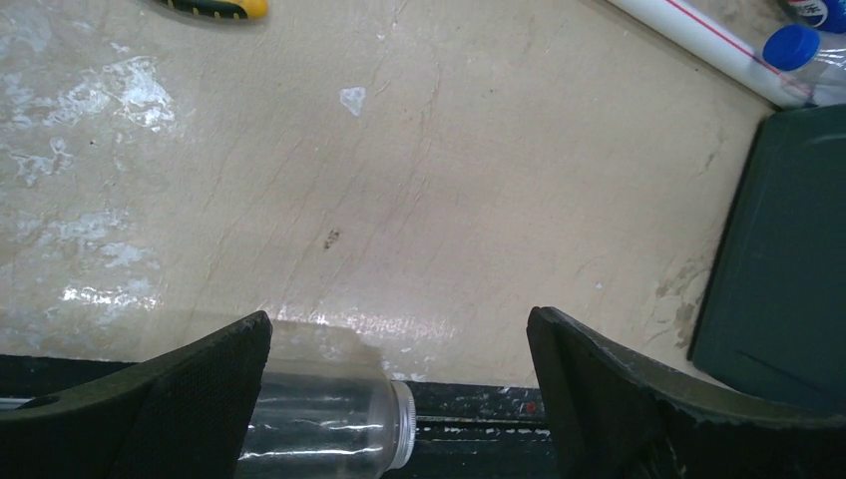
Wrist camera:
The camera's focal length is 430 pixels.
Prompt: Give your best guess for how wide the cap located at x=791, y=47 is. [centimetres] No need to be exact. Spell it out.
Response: three centimetres

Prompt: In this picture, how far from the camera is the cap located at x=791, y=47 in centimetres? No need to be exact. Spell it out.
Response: thirty-three centimetres

